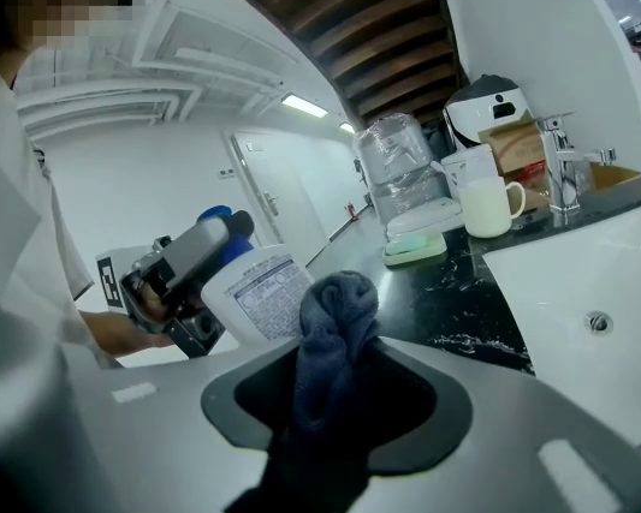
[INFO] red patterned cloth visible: false
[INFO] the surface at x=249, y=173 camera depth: 2026 mm
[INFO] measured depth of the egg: not in view
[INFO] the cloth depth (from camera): 97 mm
